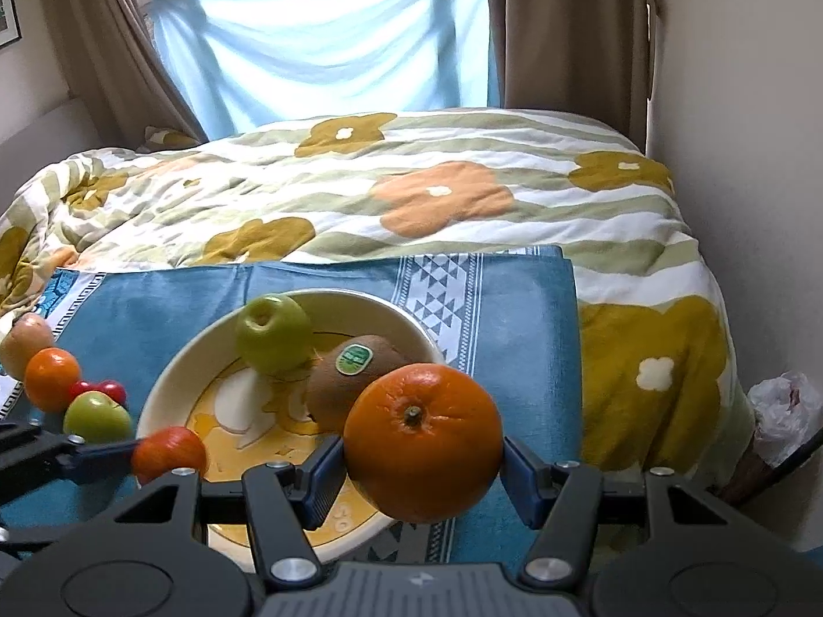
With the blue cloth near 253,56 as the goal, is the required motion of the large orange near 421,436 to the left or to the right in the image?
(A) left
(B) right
A
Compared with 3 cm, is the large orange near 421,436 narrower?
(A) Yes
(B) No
B
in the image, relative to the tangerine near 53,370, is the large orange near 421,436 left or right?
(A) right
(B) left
A
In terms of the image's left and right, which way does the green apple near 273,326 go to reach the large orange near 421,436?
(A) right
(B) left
A
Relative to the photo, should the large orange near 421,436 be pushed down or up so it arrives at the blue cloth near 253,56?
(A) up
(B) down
A
